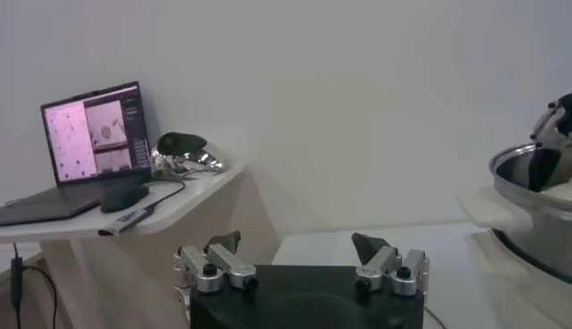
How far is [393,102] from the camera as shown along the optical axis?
25.50 inches

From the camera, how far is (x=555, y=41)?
558 millimetres

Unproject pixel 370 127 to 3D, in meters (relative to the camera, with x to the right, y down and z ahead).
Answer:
(0.192, -0.095, 0.671)

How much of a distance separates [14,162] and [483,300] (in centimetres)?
129.3

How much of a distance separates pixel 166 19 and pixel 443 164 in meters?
0.741

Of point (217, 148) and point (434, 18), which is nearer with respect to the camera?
point (434, 18)

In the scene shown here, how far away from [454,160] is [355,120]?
0.767 feet

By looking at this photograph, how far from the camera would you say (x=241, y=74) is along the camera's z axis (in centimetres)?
71.0

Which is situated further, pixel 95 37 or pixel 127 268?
pixel 127 268

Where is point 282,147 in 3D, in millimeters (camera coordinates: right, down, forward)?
(-8, -55, 728)

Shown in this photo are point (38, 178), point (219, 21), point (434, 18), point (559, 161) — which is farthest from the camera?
point (38, 178)

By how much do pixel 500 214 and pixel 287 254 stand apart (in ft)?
1.571

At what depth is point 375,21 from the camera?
619mm

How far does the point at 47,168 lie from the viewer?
917 millimetres

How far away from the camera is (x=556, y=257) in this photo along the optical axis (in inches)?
9.94

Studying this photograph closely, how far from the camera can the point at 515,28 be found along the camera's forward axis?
1.863 feet

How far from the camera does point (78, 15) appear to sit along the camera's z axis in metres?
0.774

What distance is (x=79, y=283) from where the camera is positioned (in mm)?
895

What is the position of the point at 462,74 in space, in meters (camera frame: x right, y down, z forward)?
(0.365, -0.196, 0.606)

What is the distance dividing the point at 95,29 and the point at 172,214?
62.7cm

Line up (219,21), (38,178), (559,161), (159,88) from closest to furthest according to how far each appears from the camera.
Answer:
(559,161)
(219,21)
(159,88)
(38,178)

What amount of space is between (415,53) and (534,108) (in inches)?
10.28

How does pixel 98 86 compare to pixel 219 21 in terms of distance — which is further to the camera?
pixel 98 86
